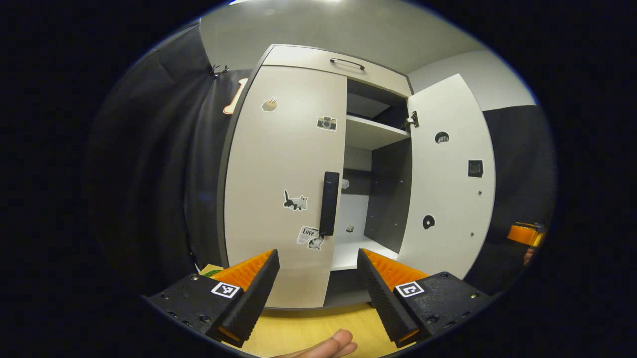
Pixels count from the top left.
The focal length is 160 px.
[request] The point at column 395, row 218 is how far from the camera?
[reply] 0.485 m
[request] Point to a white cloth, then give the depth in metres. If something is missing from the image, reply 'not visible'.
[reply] not visible
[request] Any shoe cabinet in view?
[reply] Yes
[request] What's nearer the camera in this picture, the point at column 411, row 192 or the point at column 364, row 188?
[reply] The point at column 411, row 192
